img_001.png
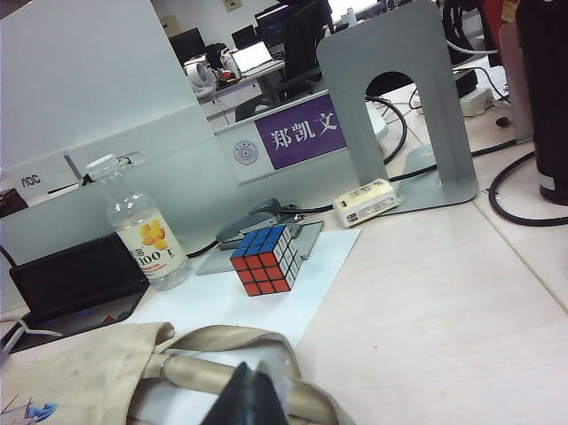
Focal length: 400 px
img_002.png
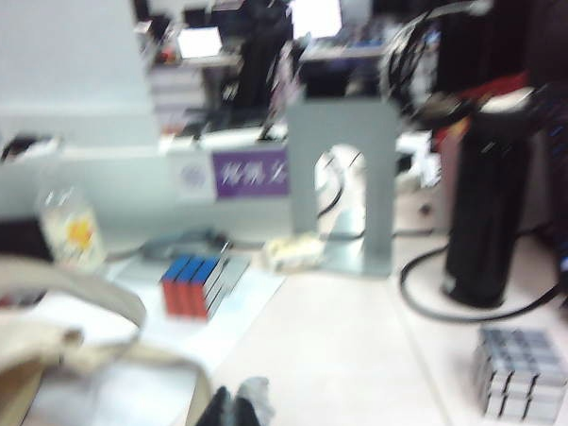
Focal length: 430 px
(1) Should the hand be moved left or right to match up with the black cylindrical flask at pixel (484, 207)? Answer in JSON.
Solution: {"estimate": "right"}
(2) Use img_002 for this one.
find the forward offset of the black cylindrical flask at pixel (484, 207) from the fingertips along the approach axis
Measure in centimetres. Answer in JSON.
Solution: {"estimate_cm": 35.3}
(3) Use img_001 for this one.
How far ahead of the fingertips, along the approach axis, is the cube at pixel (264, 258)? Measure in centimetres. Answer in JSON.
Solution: {"estimate_cm": 29.4}
